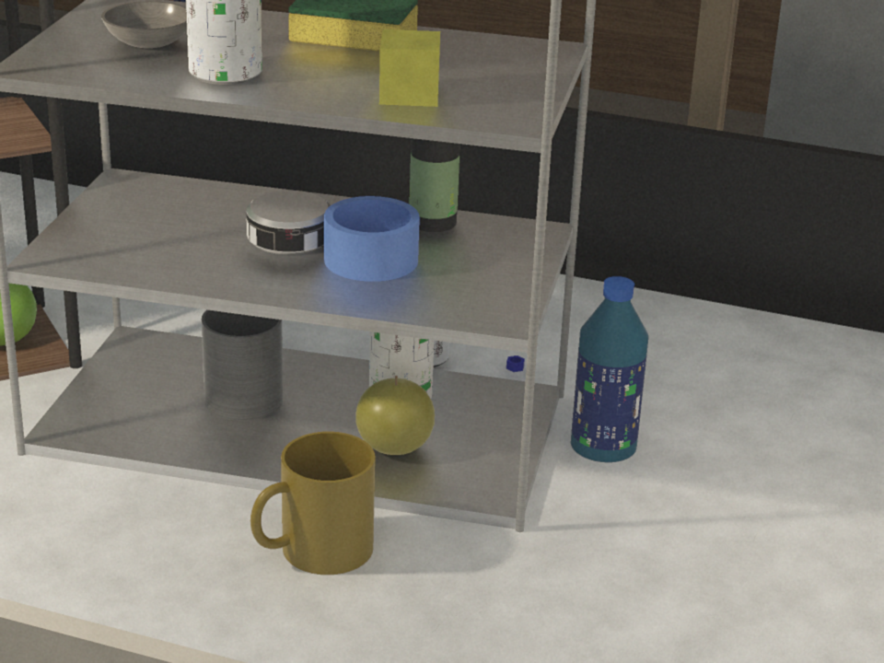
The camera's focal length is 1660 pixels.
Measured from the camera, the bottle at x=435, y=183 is 1.67 m away.
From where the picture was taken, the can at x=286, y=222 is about 1.62 m away.
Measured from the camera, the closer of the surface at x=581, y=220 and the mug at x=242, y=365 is the mug at x=242, y=365.
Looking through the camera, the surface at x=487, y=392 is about 1.80 m away.
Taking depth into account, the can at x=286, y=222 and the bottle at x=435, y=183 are 0.16 m apart.
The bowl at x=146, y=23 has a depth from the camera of 1.61 m.
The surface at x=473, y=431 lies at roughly 1.73 m from the camera.
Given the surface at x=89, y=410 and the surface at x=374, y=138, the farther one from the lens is the surface at x=374, y=138.
